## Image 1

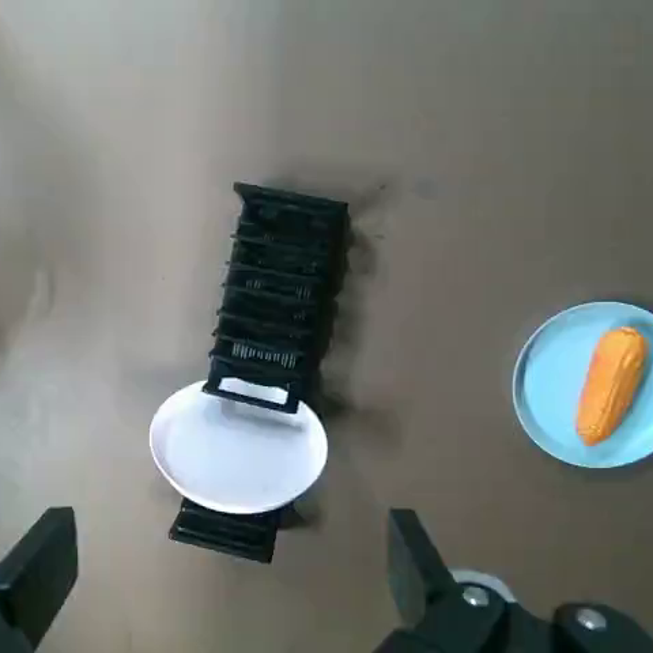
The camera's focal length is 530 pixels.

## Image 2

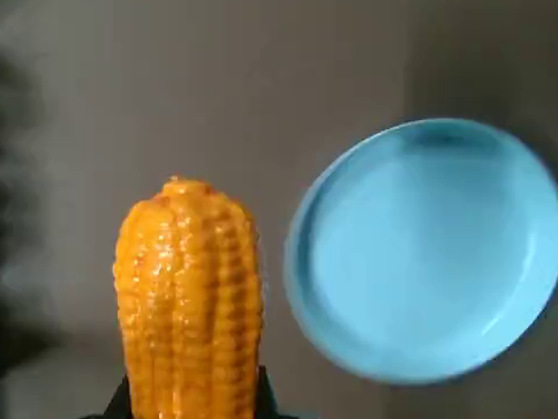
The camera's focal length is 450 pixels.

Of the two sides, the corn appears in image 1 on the right.
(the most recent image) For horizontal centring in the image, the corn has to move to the right.
